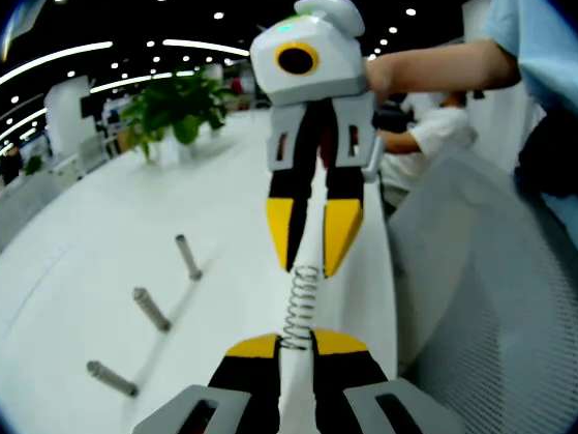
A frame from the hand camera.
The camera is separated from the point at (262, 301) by 207 millimeters.
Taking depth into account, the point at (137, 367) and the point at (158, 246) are 183 millimeters apart.
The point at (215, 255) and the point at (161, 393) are 178 millimeters apart.
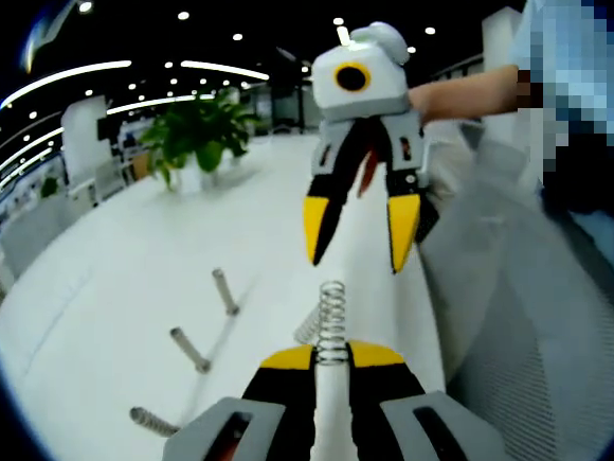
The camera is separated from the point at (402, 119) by 154 millimeters.
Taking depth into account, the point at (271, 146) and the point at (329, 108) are 1144 millimeters apart.
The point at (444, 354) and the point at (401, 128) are 224 millimeters apart.
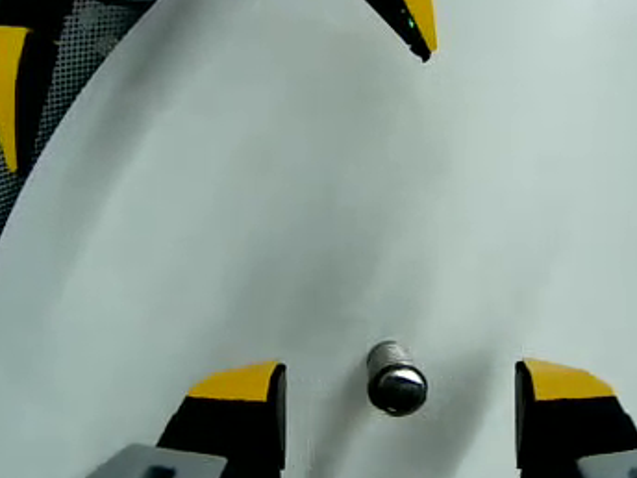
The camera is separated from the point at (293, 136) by 170 millimeters.
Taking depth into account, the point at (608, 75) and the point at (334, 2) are 161 millimeters apart.
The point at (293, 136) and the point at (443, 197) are 71 millimeters apart.
